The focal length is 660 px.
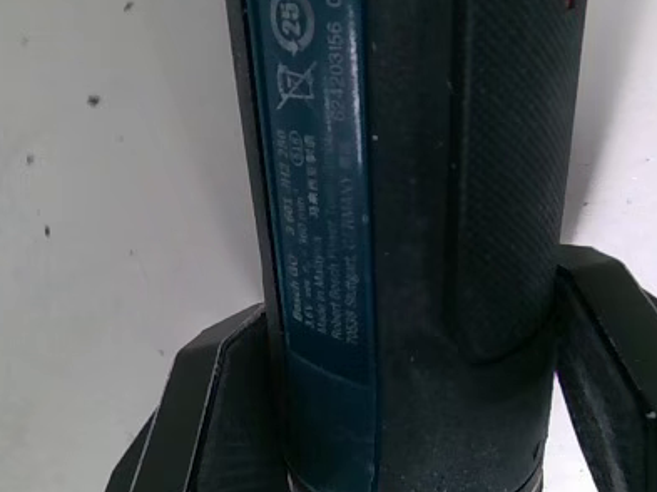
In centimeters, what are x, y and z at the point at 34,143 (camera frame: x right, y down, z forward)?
(-4.3, -1.5, 9.7)

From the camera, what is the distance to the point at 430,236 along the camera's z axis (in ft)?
0.22

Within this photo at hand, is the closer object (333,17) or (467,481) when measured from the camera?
(333,17)

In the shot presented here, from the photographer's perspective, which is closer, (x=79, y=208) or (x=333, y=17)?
(x=333, y=17)

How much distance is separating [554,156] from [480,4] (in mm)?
20

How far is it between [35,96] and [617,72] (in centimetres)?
8.2

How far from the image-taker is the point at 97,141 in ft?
0.31

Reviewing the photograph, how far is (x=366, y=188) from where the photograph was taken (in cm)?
6.6

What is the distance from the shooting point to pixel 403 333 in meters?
0.07

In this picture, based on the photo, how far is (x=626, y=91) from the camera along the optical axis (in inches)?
3.65

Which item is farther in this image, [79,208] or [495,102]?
[79,208]

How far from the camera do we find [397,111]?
0.207 feet

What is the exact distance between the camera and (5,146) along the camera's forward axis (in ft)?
0.32

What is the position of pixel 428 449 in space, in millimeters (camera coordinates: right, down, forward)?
(12, 25, 80)

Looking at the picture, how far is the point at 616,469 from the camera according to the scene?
0.07m

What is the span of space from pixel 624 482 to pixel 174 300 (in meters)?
0.07

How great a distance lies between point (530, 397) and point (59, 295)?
0.08 meters

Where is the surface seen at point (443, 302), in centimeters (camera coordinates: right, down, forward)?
(1.3, 0.6, 7.1)

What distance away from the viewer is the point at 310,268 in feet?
0.24

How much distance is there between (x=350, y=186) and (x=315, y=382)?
1.07 inches

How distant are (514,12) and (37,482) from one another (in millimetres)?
127
